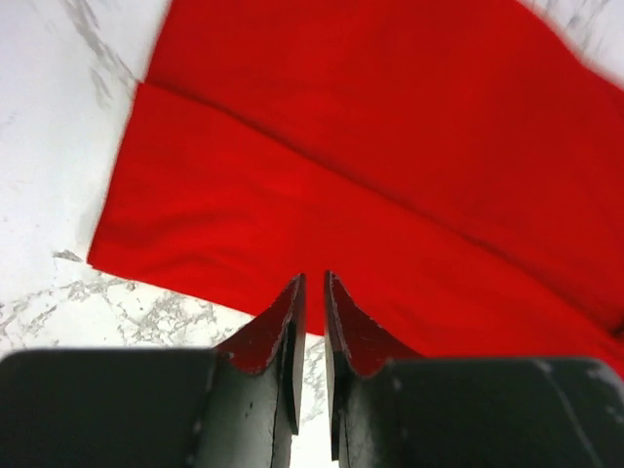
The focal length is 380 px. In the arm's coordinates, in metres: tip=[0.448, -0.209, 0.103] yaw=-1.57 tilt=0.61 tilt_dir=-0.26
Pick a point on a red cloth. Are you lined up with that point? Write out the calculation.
Red cloth: pixel (423, 150)
Spot straight below the gripper: (289, 224)
Gap right in the picture ≈ 0.081 m
Gap up in the picture ≈ 0.043 m
Picture right, in the arm's axes = (cos(yaw), sin(yaw)) = (cos(-1.57), sin(-1.57)) = (0.001, -1.000)
Picture up, in the arm's axes = (-sin(yaw), cos(yaw)) = (1.000, 0.001)
Move = gap right * picture right + gap up * picture up = 0.081 * (0.001, -1.000) + 0.043 * (1.000, 0.001) = (0.043, -0.081) m
New position = tip + move = (0.448, -0.209) + (0.043, -0.081) = (0.491, -0.290) m
Distance to move = sqrt(0.043^2 + (-0.081)^2) = 0.092 m
Lined up (within 0.02 m)? 0.092 >= 0.02, so no
